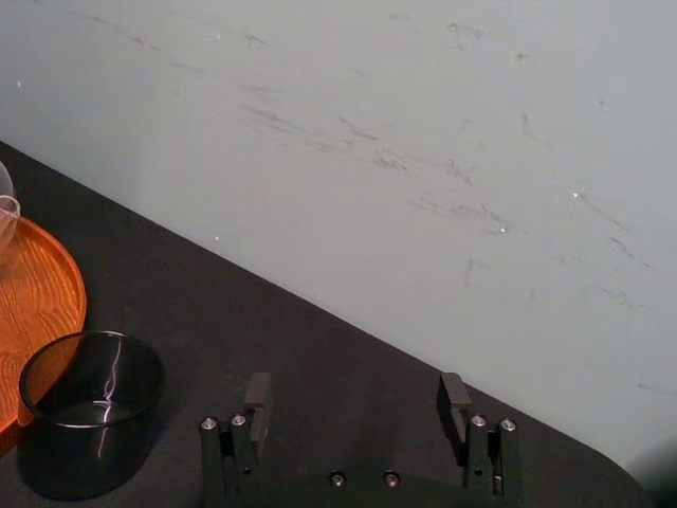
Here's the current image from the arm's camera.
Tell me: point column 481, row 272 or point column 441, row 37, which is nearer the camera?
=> point column 441, row 37
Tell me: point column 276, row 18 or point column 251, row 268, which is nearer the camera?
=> point column 276, row 18
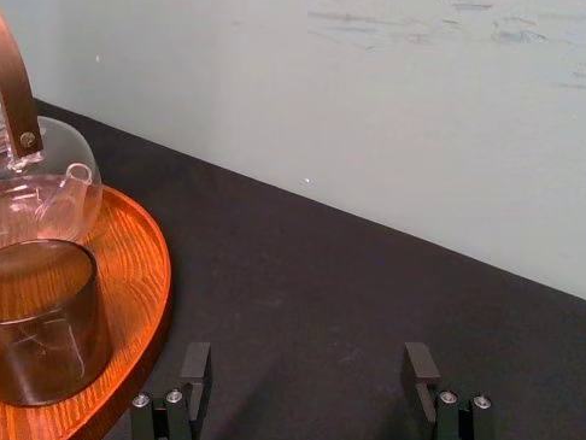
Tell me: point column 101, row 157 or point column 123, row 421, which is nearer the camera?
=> point column 123, row 421
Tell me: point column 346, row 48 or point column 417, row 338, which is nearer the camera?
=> point column 417, row 338
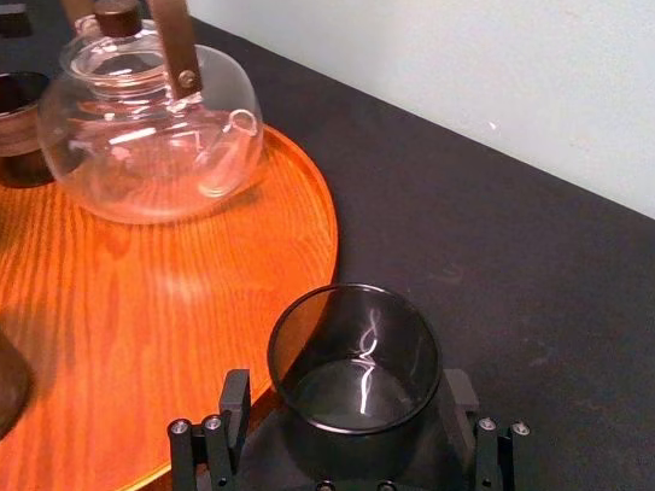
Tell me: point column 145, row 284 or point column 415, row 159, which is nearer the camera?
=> point column 145, row 284
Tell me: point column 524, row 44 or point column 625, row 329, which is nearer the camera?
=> point column 625, row 329
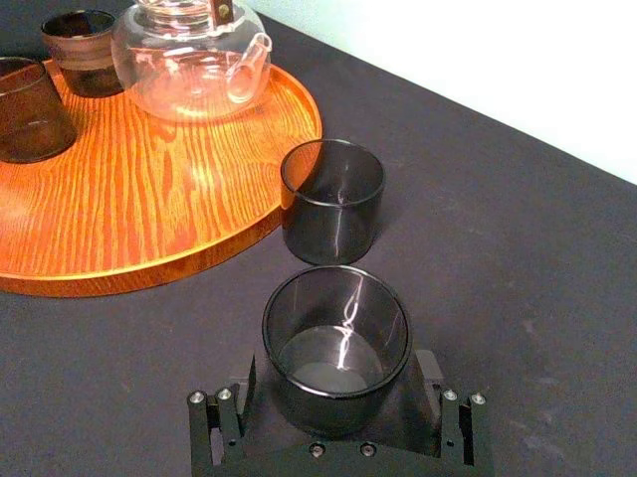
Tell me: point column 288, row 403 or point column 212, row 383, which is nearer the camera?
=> point column 288, row 403
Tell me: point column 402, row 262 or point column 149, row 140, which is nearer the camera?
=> point column 402, row 262
